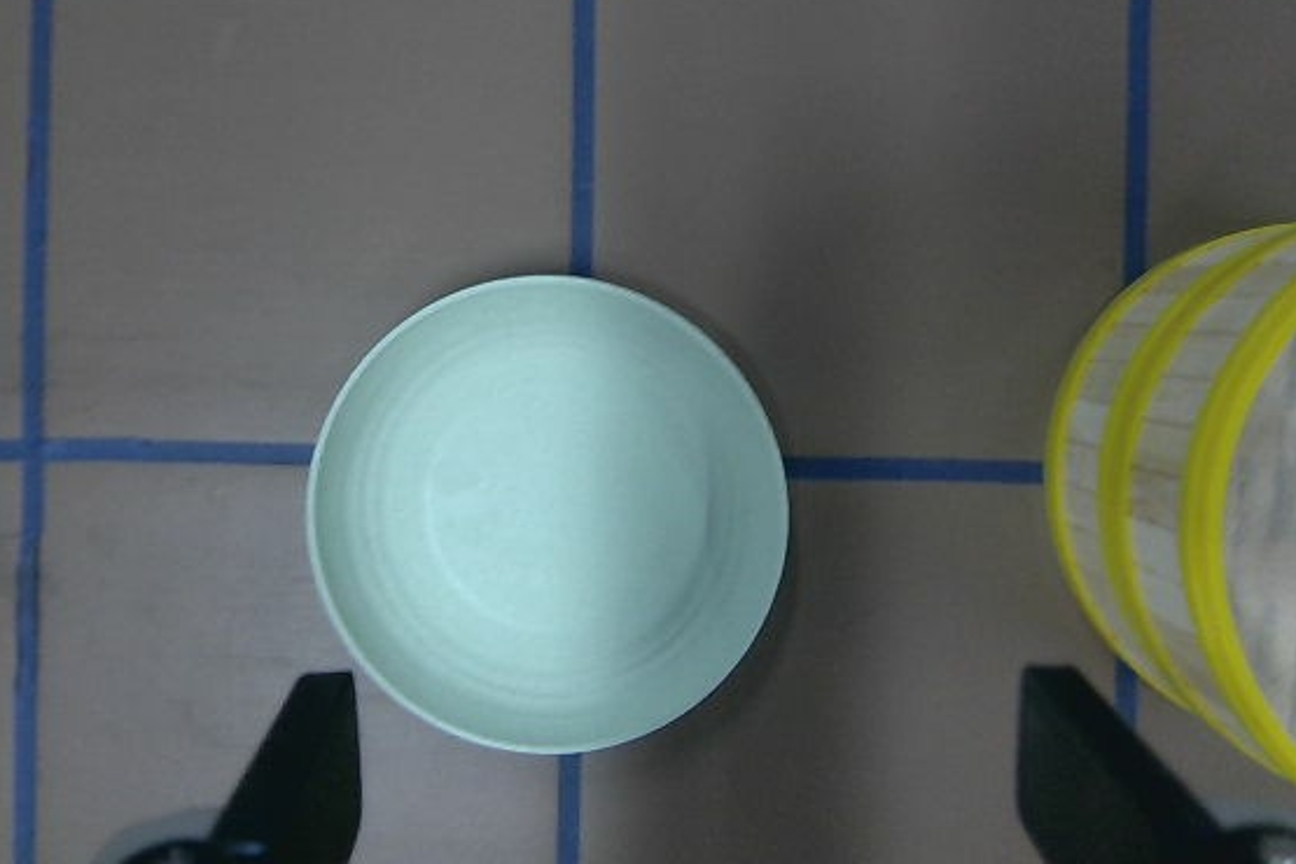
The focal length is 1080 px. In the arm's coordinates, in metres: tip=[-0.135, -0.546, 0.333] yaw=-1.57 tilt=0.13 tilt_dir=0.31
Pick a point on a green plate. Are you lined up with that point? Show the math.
Green plate: pixel (547, 512)
Going straight down, the gripper lands at: (653, 443)
Error right in the image ≈ -0.049 m
Error up in the image ≈ -0.032 m
Image right, in the arm's axes = (cos(yaw), sin(yaw)) = (cos(-1.57), sin(-1.57)) = (0.001, -1.000)
Image up, in the arm's axes = (-sin(yaw), cos(yaw)) = (1.000, 0.001)
Move = error right × image right + error up × image up = -0.049 × (0.001, -1.000) + (-0.032) × (1.000, 0.001) = (-0.032, 0.049) m
Goal = tip + move = (-0.135, -0.546) + (-0.032, 0.049) = (-0.167, -0.497) m
Distance to move = √((-0.032)² + 0.049²) = 0.059 m
Lined up (within 0.02 m)? 0.059 ≥ 0.02, so no
